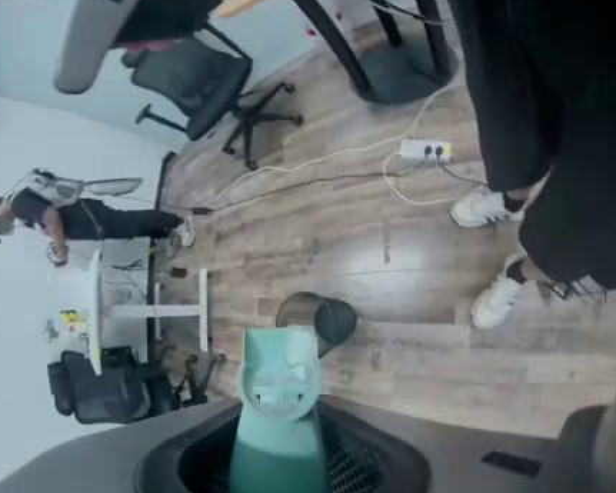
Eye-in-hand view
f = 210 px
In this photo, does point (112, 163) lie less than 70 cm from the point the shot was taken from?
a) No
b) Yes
a

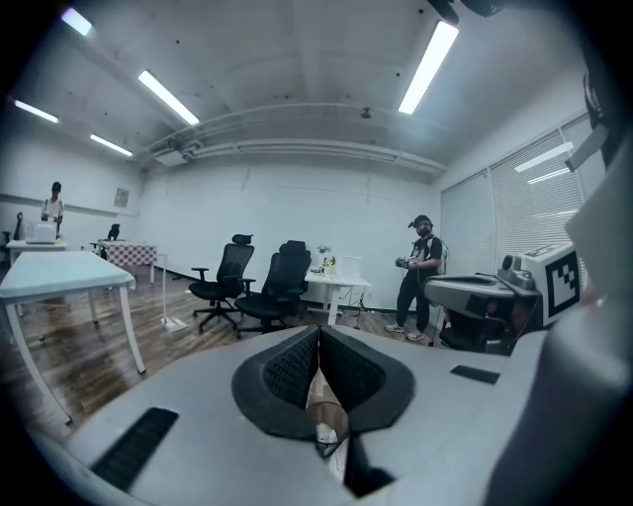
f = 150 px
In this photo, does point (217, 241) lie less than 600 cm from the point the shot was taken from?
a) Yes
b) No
a

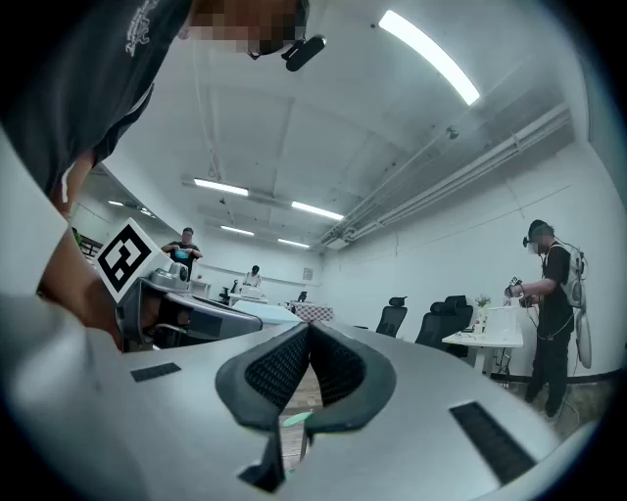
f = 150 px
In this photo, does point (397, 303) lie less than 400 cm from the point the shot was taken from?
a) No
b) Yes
b

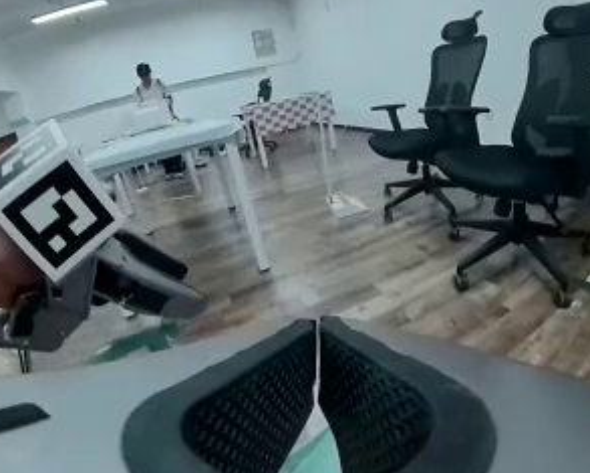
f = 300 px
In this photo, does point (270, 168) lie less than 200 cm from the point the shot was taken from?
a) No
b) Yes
a

